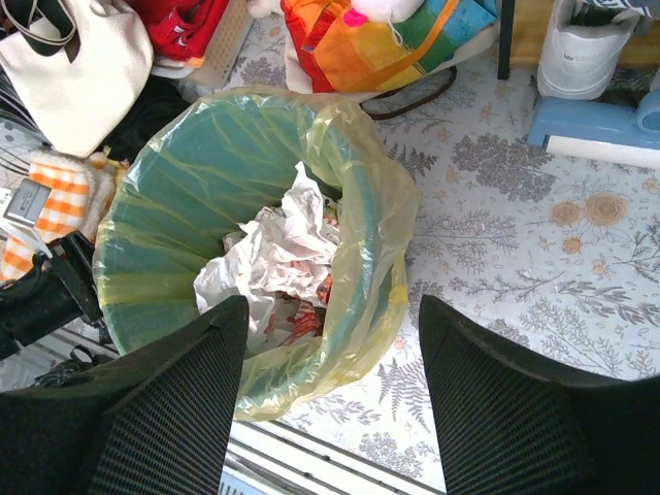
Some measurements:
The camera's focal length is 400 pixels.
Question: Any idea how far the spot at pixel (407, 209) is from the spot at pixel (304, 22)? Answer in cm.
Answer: 43.1 centimetres.

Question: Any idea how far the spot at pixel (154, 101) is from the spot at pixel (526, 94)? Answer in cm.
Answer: 56.1 centimetres.

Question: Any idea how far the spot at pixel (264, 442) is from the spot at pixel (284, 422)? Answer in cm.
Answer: 4.2 centimetres.

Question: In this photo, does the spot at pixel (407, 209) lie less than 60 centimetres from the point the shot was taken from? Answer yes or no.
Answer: Yes.

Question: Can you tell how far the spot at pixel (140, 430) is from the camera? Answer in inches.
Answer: 2.7 inches.

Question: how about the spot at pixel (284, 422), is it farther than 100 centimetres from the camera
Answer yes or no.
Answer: No.

